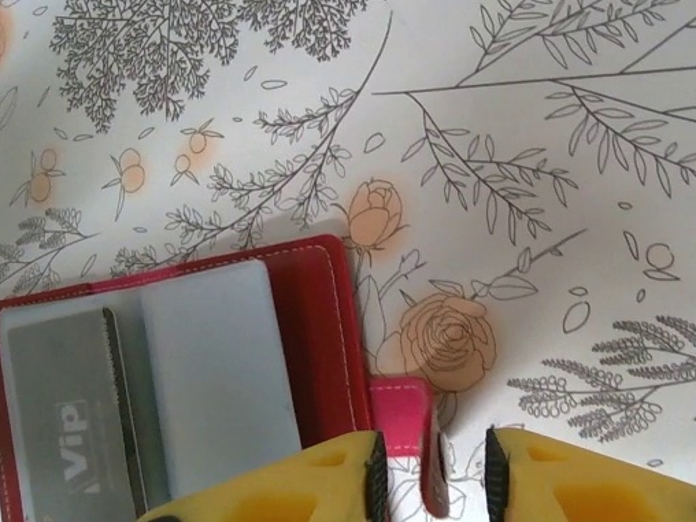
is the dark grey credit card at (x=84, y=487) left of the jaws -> yes
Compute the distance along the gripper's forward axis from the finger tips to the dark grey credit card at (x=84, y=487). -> About 0.057 m, forward only.
